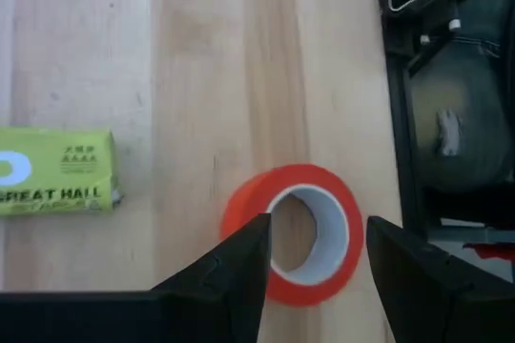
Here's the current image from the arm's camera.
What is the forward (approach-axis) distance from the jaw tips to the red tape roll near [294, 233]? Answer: 0.032 m.
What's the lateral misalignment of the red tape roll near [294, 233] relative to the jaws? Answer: Left 0.009 m.
